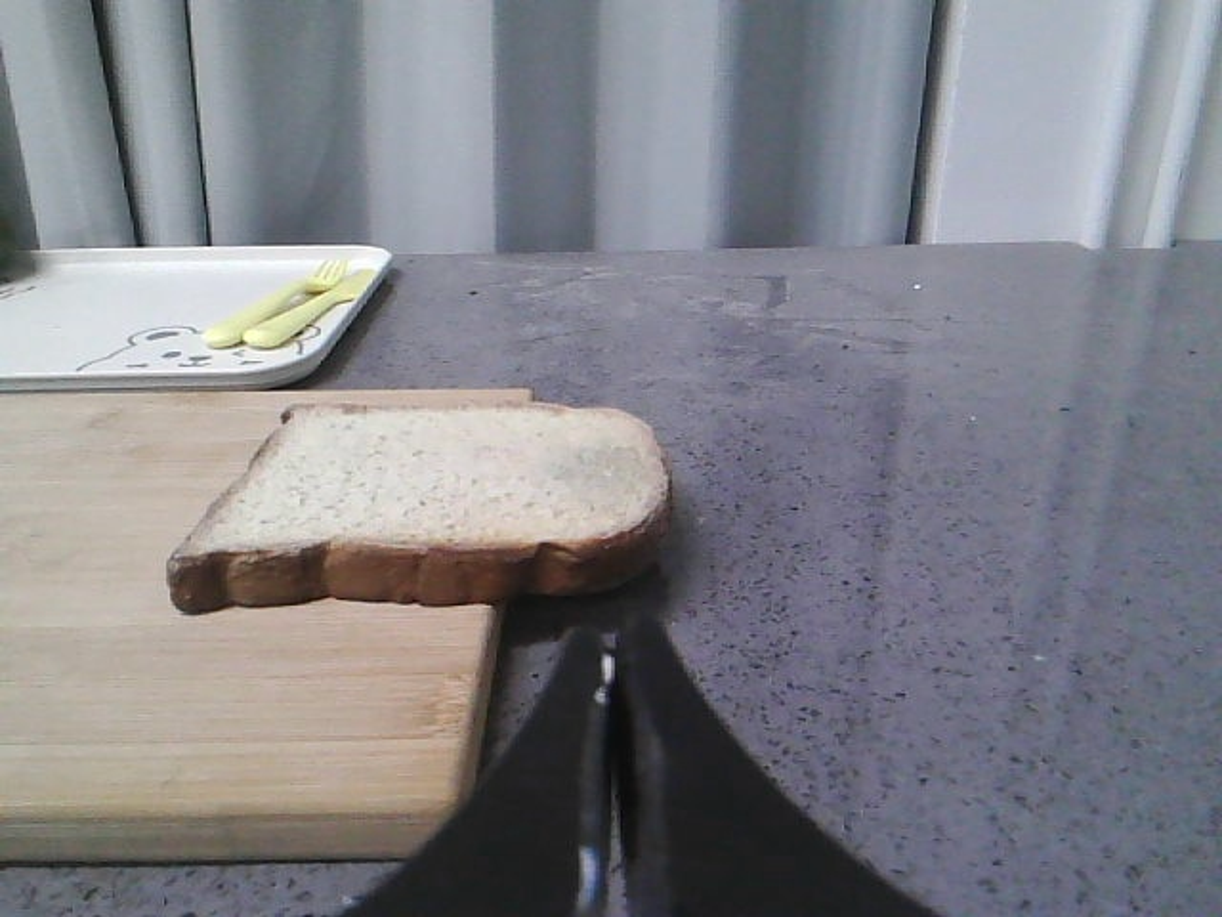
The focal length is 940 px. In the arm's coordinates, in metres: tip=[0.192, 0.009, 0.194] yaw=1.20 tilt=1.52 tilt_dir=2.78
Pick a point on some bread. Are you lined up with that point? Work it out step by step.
Bread: at (375, 505)
Where the gripper would land, going straight down: below the picture
Gap right in the picture ≈ -0.077 m
Gap up in the picture ≈ 0.157 m
Picture right, in the arm's axes = (cos(yaw), sin(yaw)) = (cos(1.20), sin(1.20)) = (0.362, 0.932)
Picture up, in the arm's axes = (-sin(yaw), cos(yaw)) = (-0.932, 0.362)
Move = gap right · picture right + gap up · picture up = -0.077 · (0.362, 0.932) + 0.157 · (-0.932, 0.362) = (-0.174, -0.015) m
Goal = tip + move = (0.192, 0.009) + (-0.174, -0.015) = (0.018, -0.006) m
Distance to move = √((-0.174)² + (-0.015)²) = 0.175 m
Lined up (within 0.02 m)? 0.175 ≥ 0.02, so no
